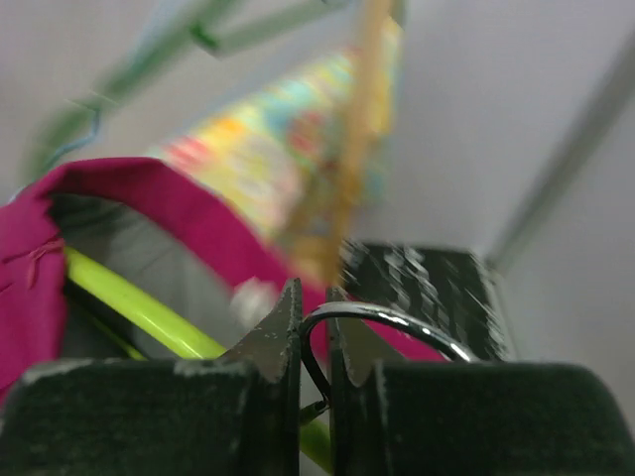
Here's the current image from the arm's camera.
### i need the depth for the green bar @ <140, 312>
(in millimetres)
146 mm.

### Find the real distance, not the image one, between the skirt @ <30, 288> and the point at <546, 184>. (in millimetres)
657 mm.

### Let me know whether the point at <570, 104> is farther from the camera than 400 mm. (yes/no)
Yes.

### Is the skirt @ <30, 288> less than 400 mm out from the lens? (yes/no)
Yes.

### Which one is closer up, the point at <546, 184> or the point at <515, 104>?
The point at <515, 104>.

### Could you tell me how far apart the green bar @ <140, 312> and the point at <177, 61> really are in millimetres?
432 mm.

